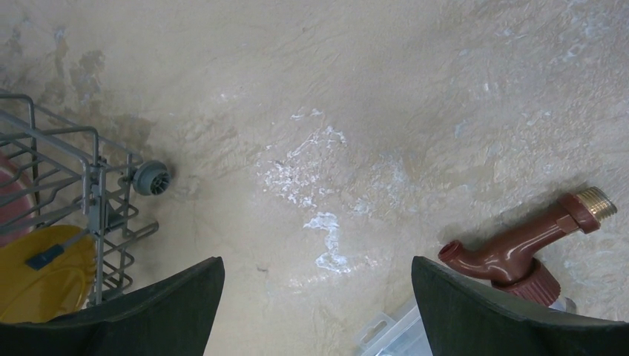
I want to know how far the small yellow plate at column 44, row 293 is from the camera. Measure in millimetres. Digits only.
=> 259
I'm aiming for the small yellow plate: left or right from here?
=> left
